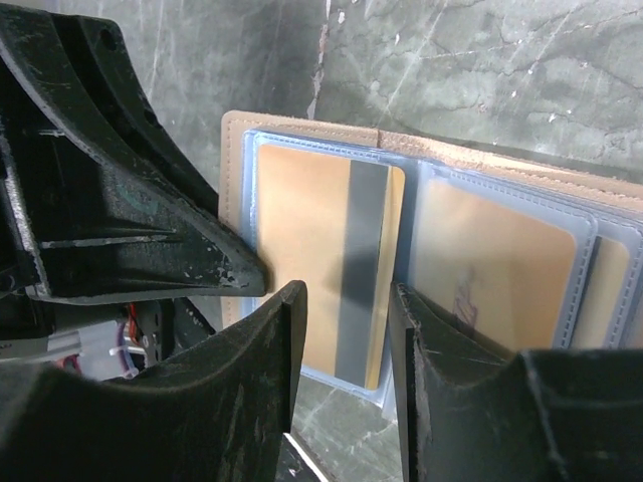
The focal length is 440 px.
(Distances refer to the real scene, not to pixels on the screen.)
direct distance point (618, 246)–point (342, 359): 10.6 centimeters
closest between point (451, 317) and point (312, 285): point (451, 317)
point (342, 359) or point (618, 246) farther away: point (342, 359)
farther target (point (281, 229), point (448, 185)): point (281, 229)
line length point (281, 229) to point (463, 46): 8.6 centimeters
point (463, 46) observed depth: 12.2 centimeters
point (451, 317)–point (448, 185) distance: 4.1 centimeters
